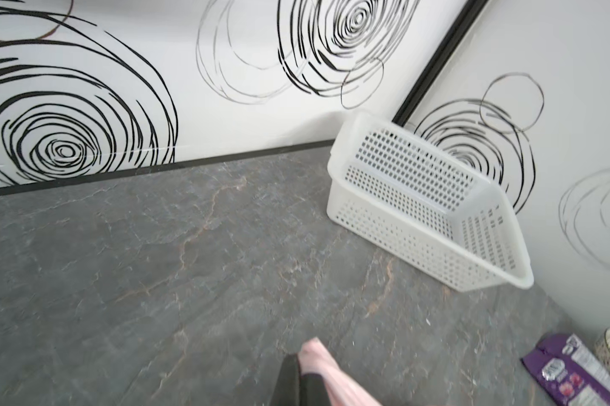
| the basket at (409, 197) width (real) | 350 mm |
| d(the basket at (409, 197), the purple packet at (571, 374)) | 369 mm |
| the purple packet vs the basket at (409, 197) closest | the purple packet |
